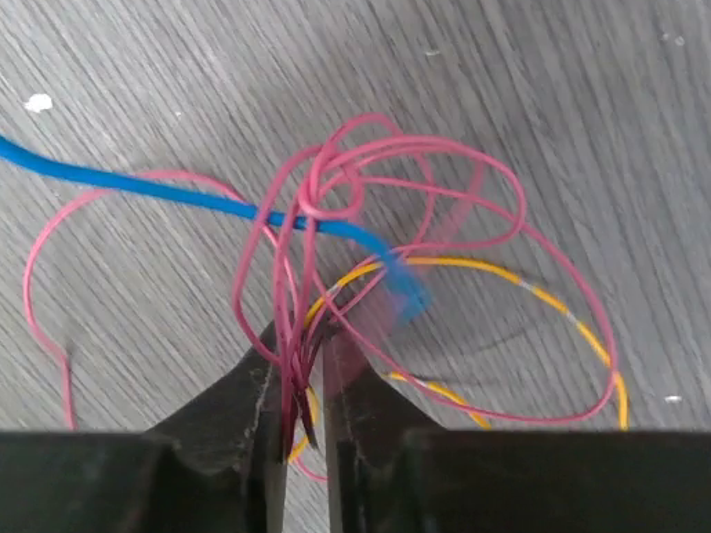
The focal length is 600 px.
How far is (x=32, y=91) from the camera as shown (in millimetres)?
124

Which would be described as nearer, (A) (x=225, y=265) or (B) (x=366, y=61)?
(B) (x=366, y=61)

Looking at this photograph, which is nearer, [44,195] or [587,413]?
[44,195]

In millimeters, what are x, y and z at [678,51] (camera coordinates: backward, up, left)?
(-124, 43, -65)

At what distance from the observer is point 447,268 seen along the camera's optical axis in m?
0.145

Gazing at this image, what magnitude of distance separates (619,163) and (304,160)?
6.9cm

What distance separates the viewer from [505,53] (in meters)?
0.123

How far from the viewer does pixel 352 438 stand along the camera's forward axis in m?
0.077

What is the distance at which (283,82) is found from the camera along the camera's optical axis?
12.4cm

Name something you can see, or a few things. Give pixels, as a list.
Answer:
- yellow cable (558,305)

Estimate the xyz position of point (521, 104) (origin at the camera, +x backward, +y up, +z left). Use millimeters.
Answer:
(-128, 34, -35)

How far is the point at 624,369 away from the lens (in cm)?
16.0

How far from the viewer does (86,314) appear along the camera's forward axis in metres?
0.149

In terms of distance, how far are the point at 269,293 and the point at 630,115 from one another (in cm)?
9.0

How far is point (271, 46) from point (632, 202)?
0.286 feet

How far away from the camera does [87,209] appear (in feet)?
0.446

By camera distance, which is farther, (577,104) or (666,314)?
(666,314)

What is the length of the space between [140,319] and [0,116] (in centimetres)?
5.7
